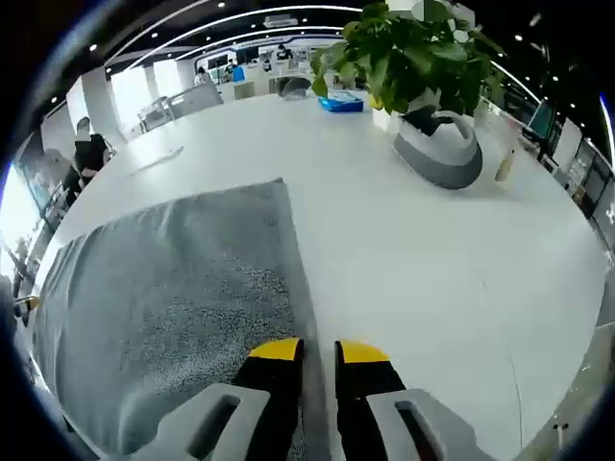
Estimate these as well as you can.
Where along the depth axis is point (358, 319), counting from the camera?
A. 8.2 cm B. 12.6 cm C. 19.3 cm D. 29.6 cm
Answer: B.
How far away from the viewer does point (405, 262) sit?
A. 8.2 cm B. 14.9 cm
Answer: B.
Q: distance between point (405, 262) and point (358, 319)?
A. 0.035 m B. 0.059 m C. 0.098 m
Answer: B.
